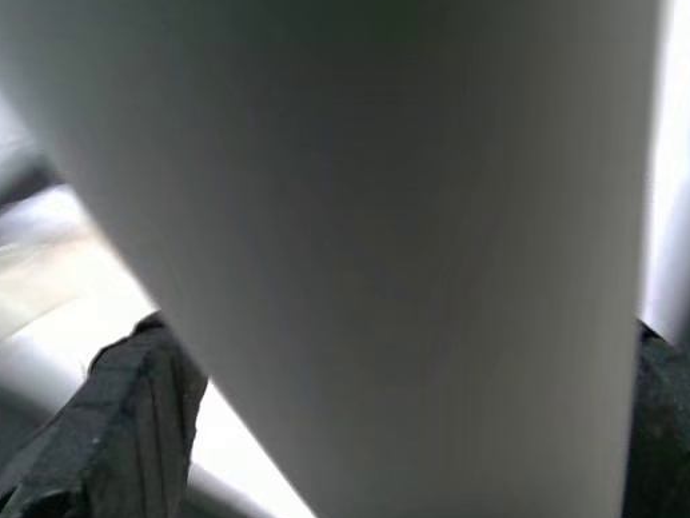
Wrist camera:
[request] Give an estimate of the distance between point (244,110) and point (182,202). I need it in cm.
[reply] Close to 1.7 centimeters.
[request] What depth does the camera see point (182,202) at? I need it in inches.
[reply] Estimated at 2.8 inches.
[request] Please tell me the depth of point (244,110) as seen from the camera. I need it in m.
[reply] It's roughly 0.062 meters from the lens.
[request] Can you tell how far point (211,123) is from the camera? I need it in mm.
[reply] 65 millimeters from the camera.
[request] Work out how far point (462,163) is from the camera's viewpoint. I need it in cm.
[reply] Depth: 6.3 centimeters.
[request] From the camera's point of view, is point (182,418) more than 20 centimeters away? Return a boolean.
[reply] false
